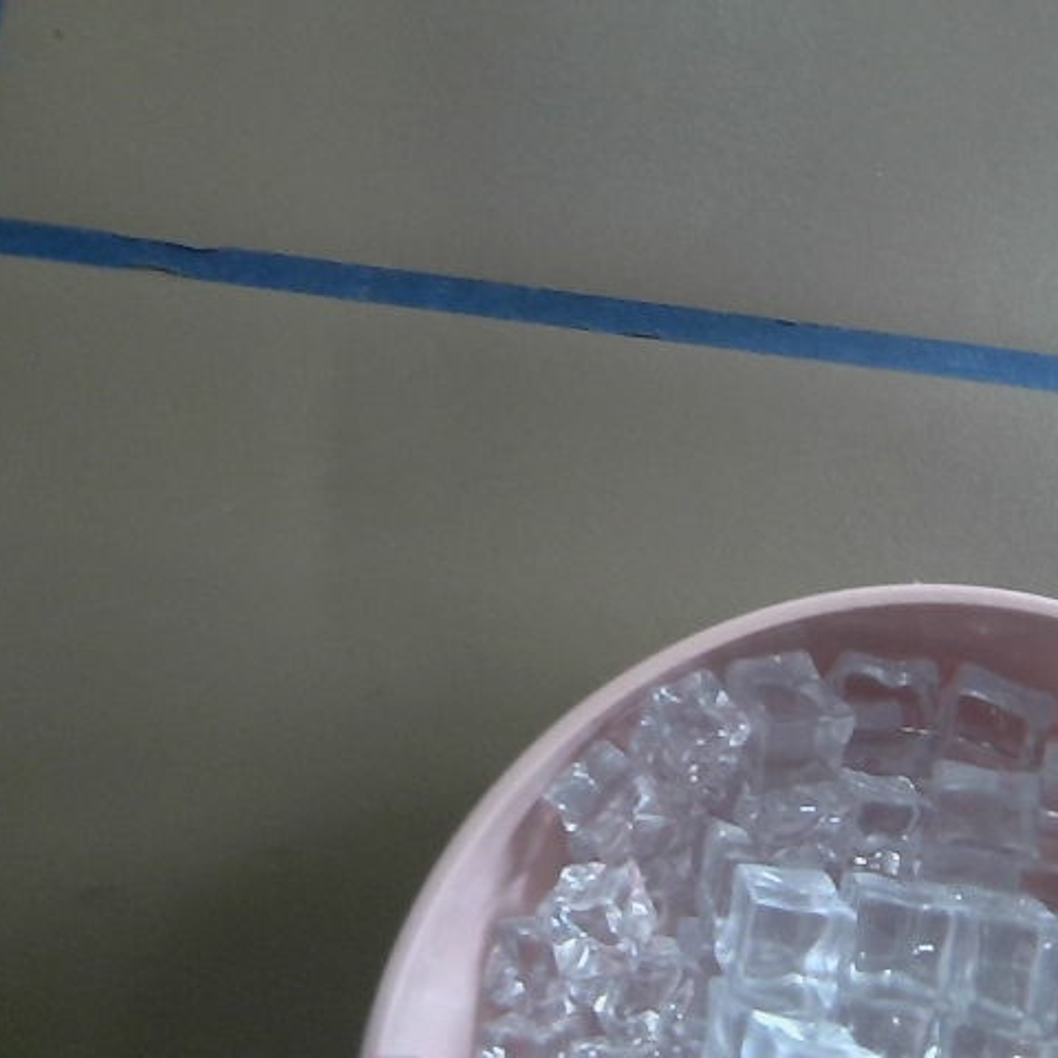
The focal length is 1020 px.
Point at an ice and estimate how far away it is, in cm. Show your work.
Location: (997, 721)
Edge pixels: (939, 704), (1044, 737)
Size in the image = √((1044 - 939)² + (737 - 704)²) = 110 px
True size ≈ 2.4 cm
Depth = focal length × true size / size in the image = 1020 × 2.4 / 110 = 22.3 cm
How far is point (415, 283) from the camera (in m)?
0.282
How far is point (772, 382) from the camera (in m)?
0.284
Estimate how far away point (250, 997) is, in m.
0.273
